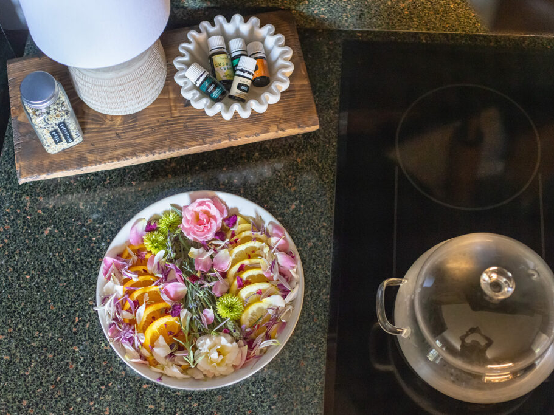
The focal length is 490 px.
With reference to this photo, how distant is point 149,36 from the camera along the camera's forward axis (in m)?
0.63

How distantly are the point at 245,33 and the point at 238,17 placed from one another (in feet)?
0.09

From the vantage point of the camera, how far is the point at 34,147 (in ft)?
2.55

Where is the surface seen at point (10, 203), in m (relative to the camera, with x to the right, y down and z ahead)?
(-0.45, -0.01, 0.82)

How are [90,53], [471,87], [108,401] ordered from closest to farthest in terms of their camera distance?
1. [90,53]
2. [108,401]
3. [471,87]

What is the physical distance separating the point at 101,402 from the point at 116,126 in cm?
43

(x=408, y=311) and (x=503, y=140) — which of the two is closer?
(x=408, y=311)

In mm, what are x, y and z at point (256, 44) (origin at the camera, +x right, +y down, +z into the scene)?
(-33, -261, 779)

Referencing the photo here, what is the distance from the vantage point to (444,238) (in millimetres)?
778

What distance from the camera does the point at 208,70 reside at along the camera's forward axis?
81cm

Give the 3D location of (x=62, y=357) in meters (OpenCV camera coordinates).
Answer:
(-0.33, 0.23, 0.76)

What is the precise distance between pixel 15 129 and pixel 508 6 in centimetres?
89

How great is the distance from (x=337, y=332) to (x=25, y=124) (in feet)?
1.95

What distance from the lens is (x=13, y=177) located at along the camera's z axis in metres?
0.84

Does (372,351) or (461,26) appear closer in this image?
(372,351)

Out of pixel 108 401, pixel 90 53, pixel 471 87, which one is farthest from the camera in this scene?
pixel 471 87

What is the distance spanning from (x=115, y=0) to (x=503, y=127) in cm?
66

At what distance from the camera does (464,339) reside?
602 millimetres

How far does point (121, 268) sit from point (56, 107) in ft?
0.83

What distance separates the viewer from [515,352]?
1.95ft

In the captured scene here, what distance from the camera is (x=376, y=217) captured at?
79cm

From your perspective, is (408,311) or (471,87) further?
(471,87)

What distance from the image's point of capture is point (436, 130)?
0.85 m
